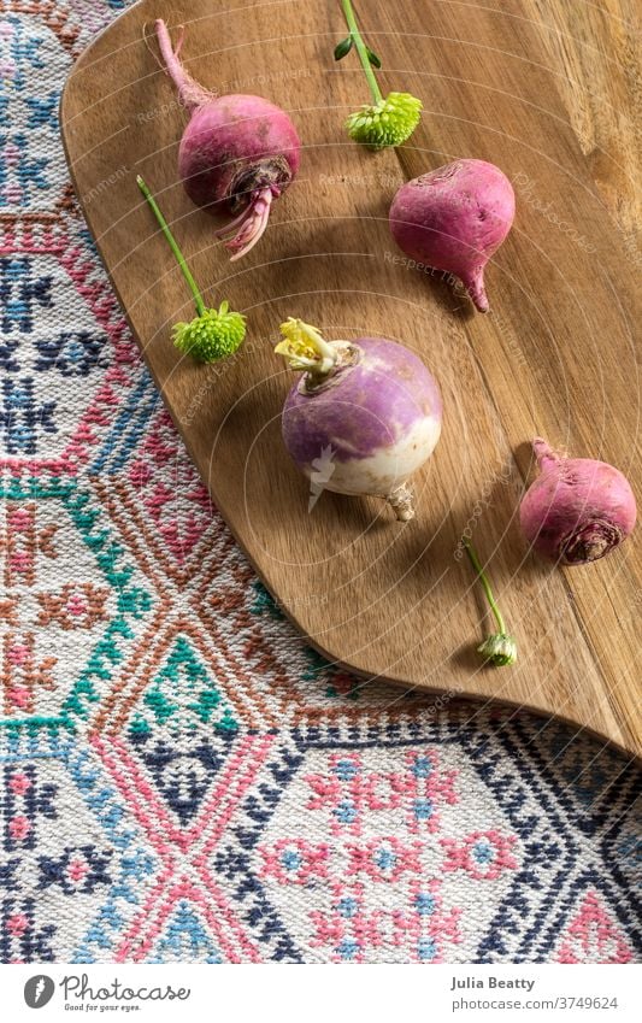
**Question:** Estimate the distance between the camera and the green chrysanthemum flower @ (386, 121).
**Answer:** Close to 27.7 inches.

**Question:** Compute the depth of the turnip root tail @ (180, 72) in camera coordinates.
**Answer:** The turnip root tail @ (180, 72) sits about 28.0 inches away.

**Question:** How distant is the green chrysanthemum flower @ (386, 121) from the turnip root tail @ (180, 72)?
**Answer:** 3.3 inches or so.

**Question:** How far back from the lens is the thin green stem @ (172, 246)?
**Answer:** It's 27.9 inches away.

